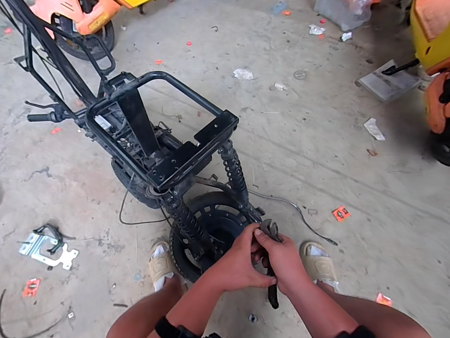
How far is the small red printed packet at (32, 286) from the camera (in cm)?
83.8
